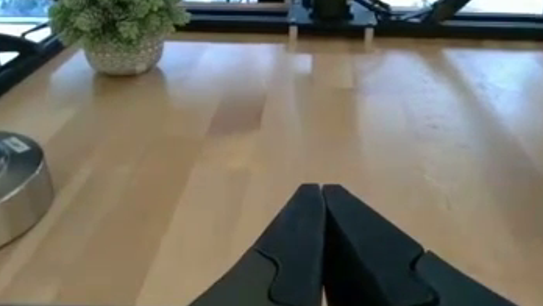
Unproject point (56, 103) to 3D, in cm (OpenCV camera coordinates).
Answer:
(-22.5, -5.2, 52.2)

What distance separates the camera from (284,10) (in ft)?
2.55

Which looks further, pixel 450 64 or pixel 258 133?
pixel 450 64

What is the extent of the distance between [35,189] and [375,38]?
1.686 ft

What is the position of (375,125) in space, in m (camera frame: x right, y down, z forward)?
(0.099, -0.026, 0.483)

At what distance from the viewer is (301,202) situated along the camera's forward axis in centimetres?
9.6

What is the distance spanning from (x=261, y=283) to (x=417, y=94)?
0.51 m

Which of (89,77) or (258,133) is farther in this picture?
(89,77)

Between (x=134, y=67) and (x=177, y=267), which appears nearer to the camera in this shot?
(x=177, y=267)

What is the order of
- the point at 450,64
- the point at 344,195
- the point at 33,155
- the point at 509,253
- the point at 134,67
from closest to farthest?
the point at 344,195 → the point at 509,253 → the point at 33,155 → the point at 134,67 → the point at 450,64

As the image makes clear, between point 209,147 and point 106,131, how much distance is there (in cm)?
10.4

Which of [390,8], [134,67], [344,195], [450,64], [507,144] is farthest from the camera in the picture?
[390,8]

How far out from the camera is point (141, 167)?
0.42 m

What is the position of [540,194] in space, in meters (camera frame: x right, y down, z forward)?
(0.204, 0.031, 0.386)

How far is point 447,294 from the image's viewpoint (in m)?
0.06

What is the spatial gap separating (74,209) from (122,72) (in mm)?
245

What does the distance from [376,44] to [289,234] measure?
64.8cm

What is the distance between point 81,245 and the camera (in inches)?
13.13

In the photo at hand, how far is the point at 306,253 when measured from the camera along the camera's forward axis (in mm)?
75

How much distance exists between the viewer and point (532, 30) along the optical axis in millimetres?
704

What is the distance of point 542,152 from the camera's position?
44.0 centimetres

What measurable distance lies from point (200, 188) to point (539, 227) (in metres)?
0.24

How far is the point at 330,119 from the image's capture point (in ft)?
1.61
